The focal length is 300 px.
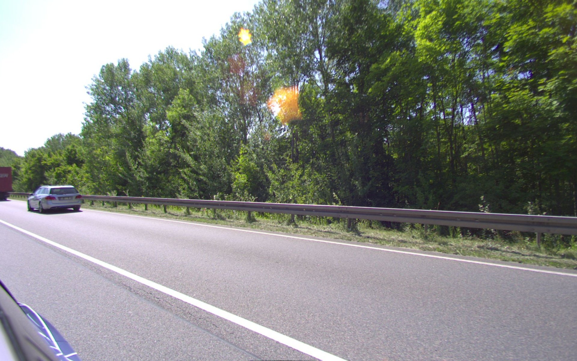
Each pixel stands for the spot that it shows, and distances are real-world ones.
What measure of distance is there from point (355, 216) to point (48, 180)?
46971 millimetres

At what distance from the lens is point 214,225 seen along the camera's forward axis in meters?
10.5

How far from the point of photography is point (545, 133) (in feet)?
26.7

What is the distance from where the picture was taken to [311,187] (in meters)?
13.1

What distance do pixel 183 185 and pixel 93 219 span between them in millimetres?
5537

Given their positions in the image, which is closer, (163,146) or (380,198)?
(380,198)

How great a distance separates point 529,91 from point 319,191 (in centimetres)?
760

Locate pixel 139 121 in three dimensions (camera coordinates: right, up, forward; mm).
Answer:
(-11919, 4662, 24676)

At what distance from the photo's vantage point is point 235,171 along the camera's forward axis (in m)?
18.4

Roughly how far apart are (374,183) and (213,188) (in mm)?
9303

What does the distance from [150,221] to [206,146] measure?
26.5ft

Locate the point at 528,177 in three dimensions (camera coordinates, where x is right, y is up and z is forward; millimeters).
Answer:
(8091, 54, 9931)

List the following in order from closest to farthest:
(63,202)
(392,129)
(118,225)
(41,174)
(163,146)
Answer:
(392,129) < (118,225) < (63,202) < (163,146) < (41,174)

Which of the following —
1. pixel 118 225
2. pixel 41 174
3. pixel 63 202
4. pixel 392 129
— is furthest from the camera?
pixel 41 174

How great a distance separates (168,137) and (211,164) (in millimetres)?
5715

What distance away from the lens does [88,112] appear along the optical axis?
1060 inches

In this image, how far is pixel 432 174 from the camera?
10.4 metres

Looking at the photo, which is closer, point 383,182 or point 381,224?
point 381,224

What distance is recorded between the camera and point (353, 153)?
1102 centimetres

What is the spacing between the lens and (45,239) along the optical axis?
852cm

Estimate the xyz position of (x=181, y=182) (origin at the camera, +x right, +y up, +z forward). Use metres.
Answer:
(-6.85, -0.18, 19.97)

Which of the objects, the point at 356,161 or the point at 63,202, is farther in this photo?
the point at 63,202

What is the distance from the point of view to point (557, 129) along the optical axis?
26.8ft
